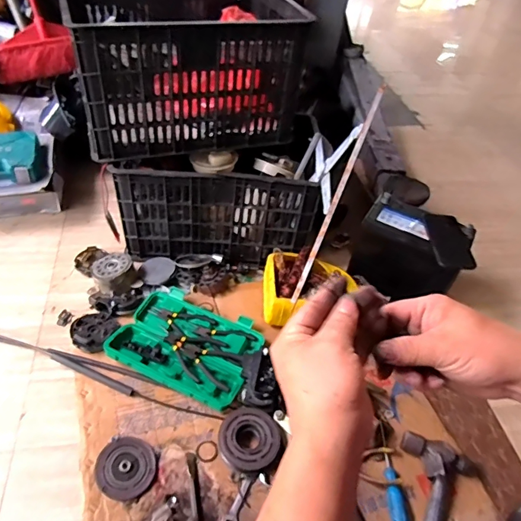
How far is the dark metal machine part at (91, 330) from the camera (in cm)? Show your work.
Endpoints: (70, 326), (120, 326)
Physical size ≈ 10.8 cm
Size in the image = 120 - 70 = 50 px
Focal length ≈ 430 px
Distance = focal length * physical size / size in the image = 430 * 10.8 / 50 = 92.9 cm
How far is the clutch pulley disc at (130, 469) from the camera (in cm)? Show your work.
Endpoints: (126, 436), (126, 502)
Physical size ≈ 11.6 cm
Size in the image = 502 - 436 = 66 px
Distance = focal length * physical size / size in the image = 430 * 11.6 / 66 = 75.6 cm
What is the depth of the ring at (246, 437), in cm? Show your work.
Endpoints: (250, 407), (250, 475)
Physical size ≈ 12.2 cm
Size in the image = 475 - 407 = 68 px
Distance = focal length * physical size / size in the image = 430 * 12.2 / 68 = 77.1 cm
